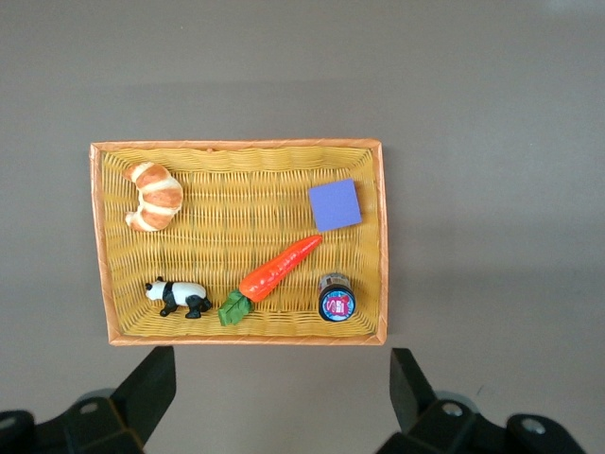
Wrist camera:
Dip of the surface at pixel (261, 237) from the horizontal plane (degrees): 1
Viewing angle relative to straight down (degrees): 5
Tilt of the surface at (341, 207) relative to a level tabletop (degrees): 2
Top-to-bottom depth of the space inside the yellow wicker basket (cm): 6.4
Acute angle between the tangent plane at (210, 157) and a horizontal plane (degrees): 62
